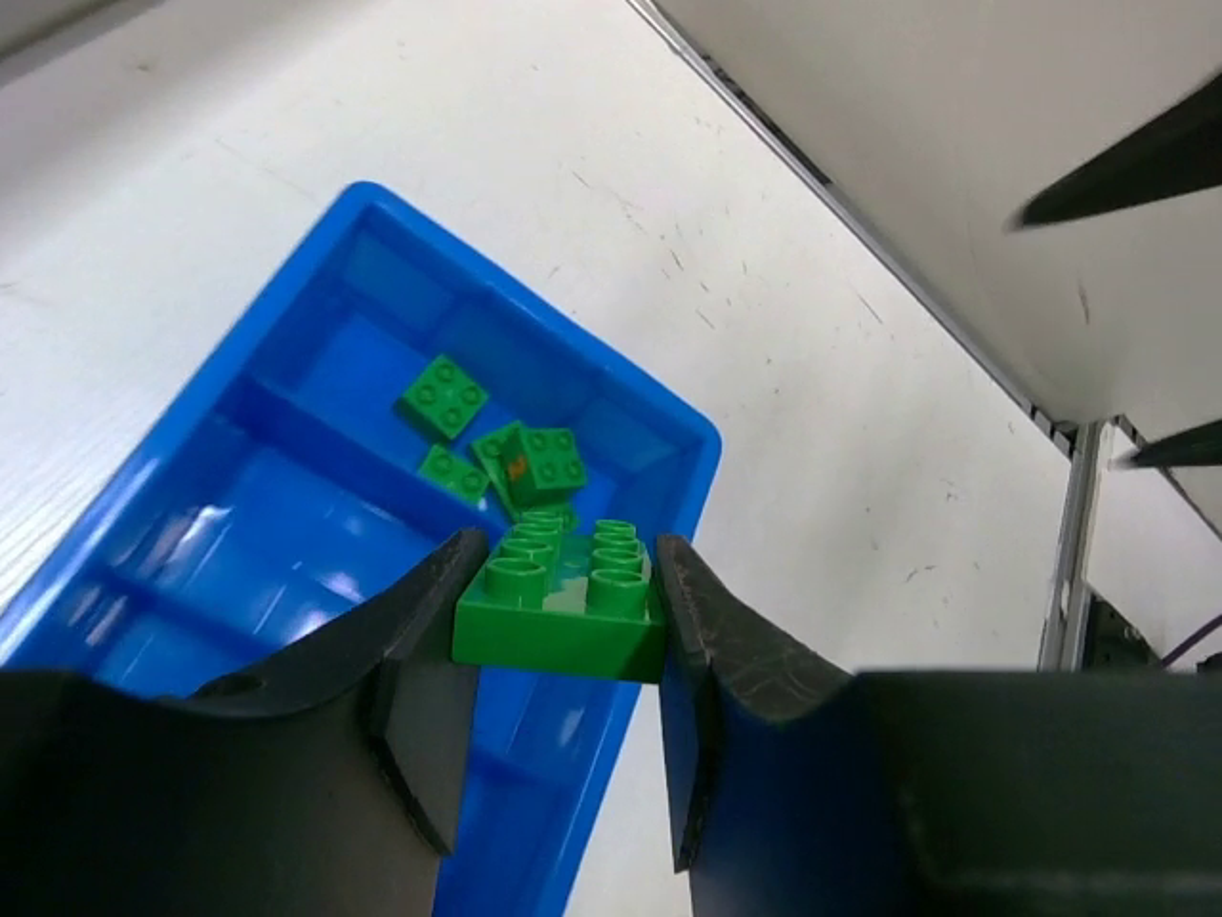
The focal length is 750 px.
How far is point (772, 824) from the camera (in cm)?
5.7
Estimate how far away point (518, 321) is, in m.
0.33
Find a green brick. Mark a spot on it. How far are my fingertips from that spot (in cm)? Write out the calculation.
Where the fingertips would meet: pixel (569, 550), depth ≈ 14.9 cm
Green brick: pixel (443, 400), depth ≈ 35.9 cm
Forward = object depth − fingertip depth = 35.9 − 14.9 = 21.0 cm
Right of the fingertips ≈ -6.8 cm
Down from the fingertips ≈ -4.8 cm
Straight-line distance = √(forward² + right² + down²) = √(21.0² + (-6.8)² + (-4.8)²) = 22.6 cm
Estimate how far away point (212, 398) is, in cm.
25.2
